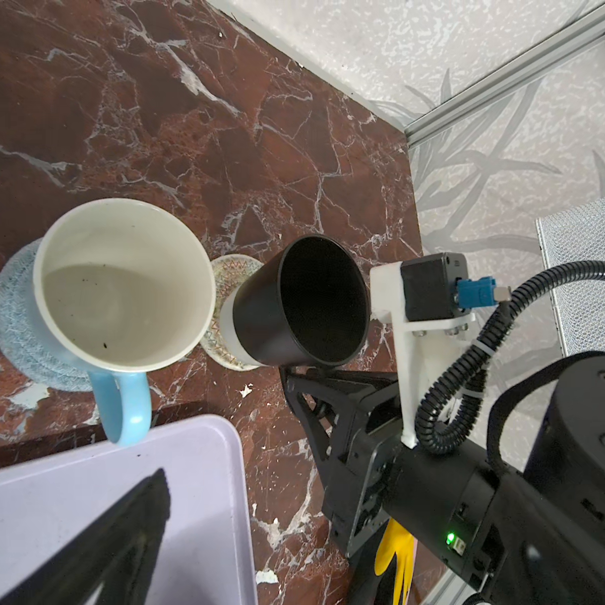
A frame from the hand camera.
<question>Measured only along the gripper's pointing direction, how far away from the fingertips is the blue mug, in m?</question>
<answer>0.178 m</answer>
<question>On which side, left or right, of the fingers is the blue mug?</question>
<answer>left</answer>
